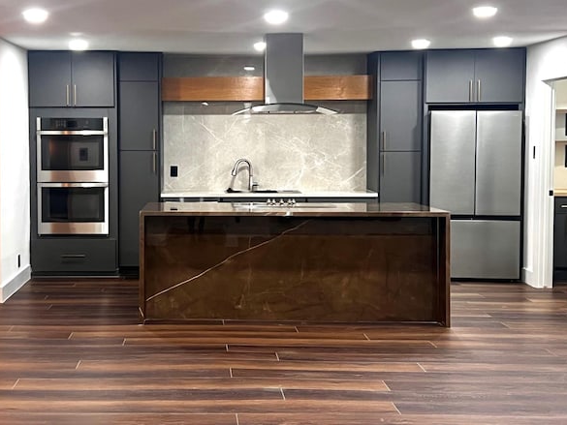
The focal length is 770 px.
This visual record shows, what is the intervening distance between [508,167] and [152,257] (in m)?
3.48

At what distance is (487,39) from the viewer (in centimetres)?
642

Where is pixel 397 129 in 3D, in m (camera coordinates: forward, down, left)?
(7.18, -0.78, -1.07)

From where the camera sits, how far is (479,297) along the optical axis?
6294 millimetres

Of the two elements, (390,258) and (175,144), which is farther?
(175,144)

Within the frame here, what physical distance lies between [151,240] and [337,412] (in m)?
2.28

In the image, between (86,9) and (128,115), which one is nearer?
(86,9)

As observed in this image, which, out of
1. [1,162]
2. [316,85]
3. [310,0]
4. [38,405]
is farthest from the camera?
[316,85]

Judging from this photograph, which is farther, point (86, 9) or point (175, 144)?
point (175, 144)

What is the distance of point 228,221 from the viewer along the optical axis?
17.2 ft

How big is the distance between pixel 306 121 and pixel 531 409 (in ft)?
15.6

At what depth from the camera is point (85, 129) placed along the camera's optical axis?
7.08 m

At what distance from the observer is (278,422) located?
3.24m

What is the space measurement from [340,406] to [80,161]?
14.5 feet

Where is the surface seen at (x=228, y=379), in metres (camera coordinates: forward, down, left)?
(3.88, 0.84, 0.28)

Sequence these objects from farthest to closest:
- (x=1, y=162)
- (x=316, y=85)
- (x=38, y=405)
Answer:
(x=316, y=85)
(x=1, y=162)
(x=38, y=405)

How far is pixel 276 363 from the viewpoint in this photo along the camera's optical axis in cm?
418

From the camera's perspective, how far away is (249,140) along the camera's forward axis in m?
7.74

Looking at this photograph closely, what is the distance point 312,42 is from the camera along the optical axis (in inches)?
258

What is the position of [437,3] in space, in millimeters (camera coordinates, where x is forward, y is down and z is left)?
(4891, -1330, -979)

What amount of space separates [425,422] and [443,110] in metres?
4.37

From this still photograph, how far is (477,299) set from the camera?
6.20 m

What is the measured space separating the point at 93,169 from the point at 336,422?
452cm
